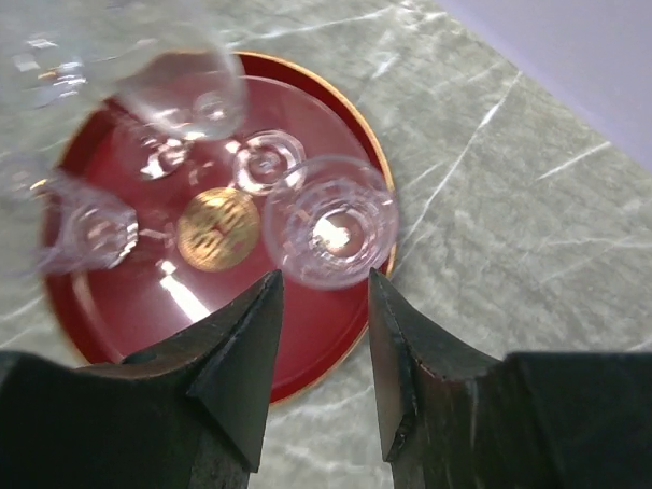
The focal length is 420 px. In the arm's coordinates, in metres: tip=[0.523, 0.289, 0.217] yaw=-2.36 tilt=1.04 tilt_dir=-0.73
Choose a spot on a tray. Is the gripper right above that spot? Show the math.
Tray: at (121, 310)
Where the gripper would land: (358, 290)
Offset right in the image ≈ -0.205 m
Offset up in the image ≈ -0.018 m
Image right, in the arm's axes = (cos(yaw), sin(yaw)) = (cos(-2.36), sin(-2.36)) = (-0.710, -0.704)
Image up, in the arm's axes = (-sin(yaw), cos(yaw)) = (0.704, -0.710)
Move = offset right × image right + offset up × image up = -0.205 × (-0.710, -0.704) + (-0.018) × (0.704, -0.710) = (0.133, 0.157) m
Goal = tip + move = (0.523, 0.289) + (0.133, 0.157) = (0.656, 0.446) m
Length of the move = √(0.133² + 0.157²) = 0.206 m
Lined up (within 0.02 m)? 0.206 ≥ 0.02, so no
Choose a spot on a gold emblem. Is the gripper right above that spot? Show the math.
Gold emblem: at (218, 225)
Where the gripper would land: (358, 290)
Offset right in the image ≈ -0.119 m
Offset up in the image ≈ 0.055 m
Image right, in the arm's axes = (cos(yaw), sin(yaw)) = (cos(-2.36), sin(-2.36)) = (-0.710, -0.704)
Image up, in the arm's axes = (-sin(yaw), cos(yaw)) = (0.704, -0.710)
Move = offset right × image right + offset up × image up = -0.119 × (-0.710, -0.704) + 0.055 × (0.704, -0.710) = (0.123, 0.045) m
Goal = tip + move = (0.523, 0.289) + (0.123, 0.045) = (0.646, 0.334) m
Length of the move = √(0.123² + 0.045²) = 0.131 m
Lined up (within 0.02 m)? 0.131 ≥ 0.02, so no
